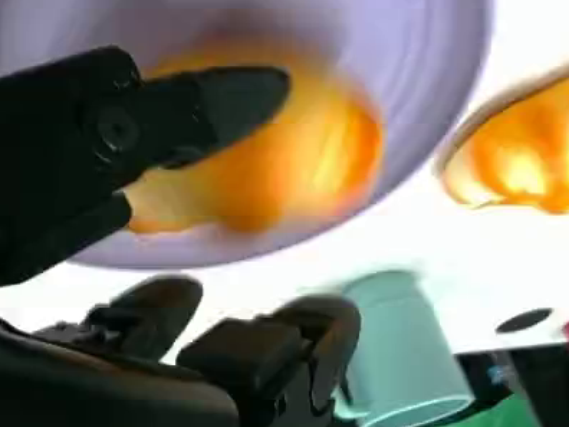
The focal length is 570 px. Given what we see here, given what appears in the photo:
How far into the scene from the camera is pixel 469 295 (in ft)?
1.605

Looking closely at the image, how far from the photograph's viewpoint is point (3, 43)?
0.175 metres

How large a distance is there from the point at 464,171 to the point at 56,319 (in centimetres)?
25.5

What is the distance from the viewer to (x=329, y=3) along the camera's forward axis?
0.194m

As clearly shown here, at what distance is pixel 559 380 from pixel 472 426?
0.446m

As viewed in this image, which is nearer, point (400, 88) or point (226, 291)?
point (400, 88)

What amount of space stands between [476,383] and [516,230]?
735 mm

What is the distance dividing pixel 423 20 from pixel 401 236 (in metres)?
0.182

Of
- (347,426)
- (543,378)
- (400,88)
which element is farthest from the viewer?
(543,378)

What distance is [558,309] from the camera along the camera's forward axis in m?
0.587

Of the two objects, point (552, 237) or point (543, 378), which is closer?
point (552, 237)

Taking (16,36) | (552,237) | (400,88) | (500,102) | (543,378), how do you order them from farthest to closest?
(543,378), (552,237), (500,102), (400,88), (16,36)

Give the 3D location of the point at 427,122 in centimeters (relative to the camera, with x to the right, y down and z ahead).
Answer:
(5.6, -3.6, 23.2)

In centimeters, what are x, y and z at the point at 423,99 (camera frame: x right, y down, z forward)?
(5.3, -4.4, 22.7)

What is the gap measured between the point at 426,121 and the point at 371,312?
186 millimetres

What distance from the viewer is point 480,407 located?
1.018 metres

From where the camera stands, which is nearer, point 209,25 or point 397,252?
point 209,25

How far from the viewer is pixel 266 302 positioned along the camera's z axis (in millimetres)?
400

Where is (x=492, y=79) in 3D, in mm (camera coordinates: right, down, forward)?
(90, -58, 257)

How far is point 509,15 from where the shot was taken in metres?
0.228

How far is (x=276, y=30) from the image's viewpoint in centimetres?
19.8

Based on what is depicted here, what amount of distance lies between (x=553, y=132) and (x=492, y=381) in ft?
2.969

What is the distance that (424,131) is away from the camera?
0.768ft
